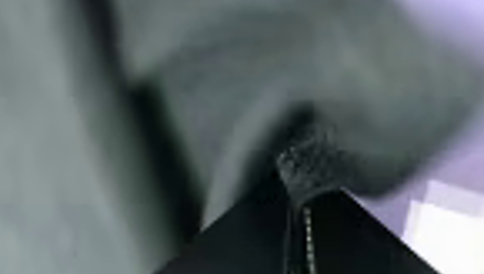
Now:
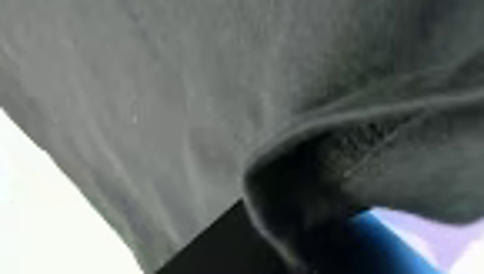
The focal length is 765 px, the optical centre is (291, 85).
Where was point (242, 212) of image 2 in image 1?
on the gripper
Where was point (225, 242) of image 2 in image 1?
on the gripper
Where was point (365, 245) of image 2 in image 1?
on the gripper
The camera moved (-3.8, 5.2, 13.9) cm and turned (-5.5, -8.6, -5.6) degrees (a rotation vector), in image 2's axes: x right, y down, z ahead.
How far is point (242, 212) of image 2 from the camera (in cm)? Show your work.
Match in image 1: it moves with the camera, so can't triangulate
Estimated depth ≈ 13.8 cm
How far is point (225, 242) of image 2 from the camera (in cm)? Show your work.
Match in image 1: it moves with the camera, so can't triangulate
Estimated depth ≈ 12.3 cm
